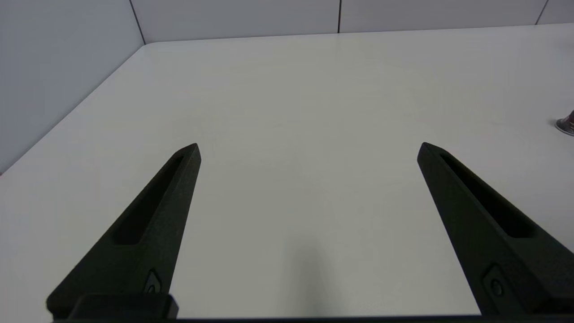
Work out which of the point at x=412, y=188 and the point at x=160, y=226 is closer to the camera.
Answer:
the point at x=160, y=226
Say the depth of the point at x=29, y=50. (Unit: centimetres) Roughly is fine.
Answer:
~33 cm
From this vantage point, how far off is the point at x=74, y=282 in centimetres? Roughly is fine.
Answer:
~7 cm
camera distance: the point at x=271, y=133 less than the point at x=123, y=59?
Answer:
yes
